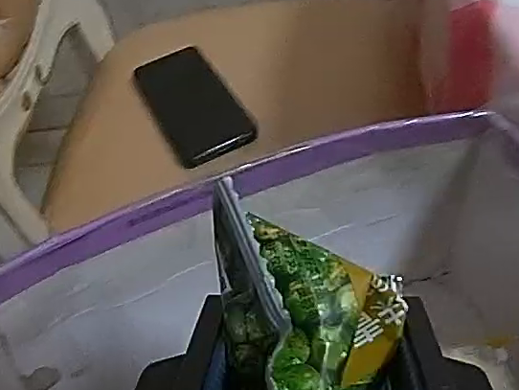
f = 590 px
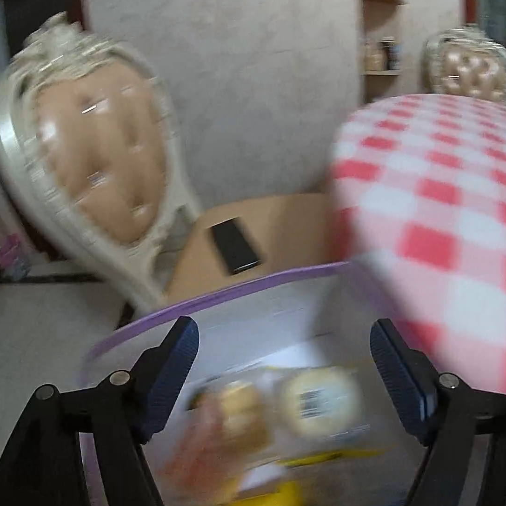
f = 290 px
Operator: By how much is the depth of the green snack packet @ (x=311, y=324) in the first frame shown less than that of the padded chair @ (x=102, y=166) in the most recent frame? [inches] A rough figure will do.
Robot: 12 inches
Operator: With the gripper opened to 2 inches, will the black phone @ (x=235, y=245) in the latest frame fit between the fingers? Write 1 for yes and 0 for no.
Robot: 0
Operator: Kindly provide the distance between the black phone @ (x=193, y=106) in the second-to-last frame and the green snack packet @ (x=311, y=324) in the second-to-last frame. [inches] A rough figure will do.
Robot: 20 inches
